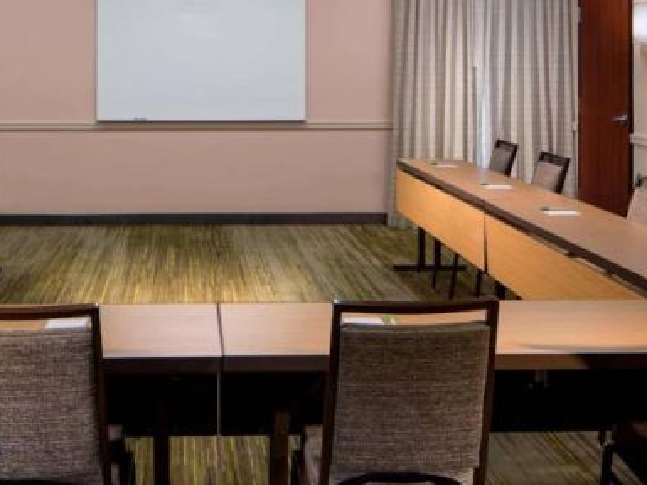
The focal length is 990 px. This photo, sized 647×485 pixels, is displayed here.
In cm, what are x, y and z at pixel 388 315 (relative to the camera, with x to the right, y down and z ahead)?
(14, 16, 222)

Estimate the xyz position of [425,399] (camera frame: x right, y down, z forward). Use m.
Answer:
(0.21, 0.33, 2.11)

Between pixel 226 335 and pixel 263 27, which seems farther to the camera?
pixel 263 27

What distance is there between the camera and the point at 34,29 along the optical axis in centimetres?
778

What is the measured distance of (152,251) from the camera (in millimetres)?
6935

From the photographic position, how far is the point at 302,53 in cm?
814

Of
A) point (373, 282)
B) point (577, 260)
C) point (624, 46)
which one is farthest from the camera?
point (624, 46)

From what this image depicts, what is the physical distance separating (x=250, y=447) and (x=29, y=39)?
537 centimetres

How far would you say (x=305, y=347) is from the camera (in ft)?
7.55

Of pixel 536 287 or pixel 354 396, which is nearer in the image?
pixel 354 396

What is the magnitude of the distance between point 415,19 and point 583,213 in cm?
401

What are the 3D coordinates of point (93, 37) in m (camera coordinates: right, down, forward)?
(-1.87, -1.67, 7.87)

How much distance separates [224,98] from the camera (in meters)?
8.14

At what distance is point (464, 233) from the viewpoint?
5082mm

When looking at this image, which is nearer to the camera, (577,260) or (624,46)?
(577,260)

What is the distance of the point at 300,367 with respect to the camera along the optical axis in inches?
88.3

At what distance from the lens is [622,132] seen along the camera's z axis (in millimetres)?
7291

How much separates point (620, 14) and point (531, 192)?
8.82ft

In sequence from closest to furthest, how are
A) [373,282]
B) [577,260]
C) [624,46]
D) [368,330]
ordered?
[368,330] < [577,260] < [373,282] < [624,46]

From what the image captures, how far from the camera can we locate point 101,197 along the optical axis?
26.5ft

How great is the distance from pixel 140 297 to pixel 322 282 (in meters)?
1.18

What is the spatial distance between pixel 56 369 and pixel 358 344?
0.62 metres

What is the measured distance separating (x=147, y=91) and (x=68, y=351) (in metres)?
6.27
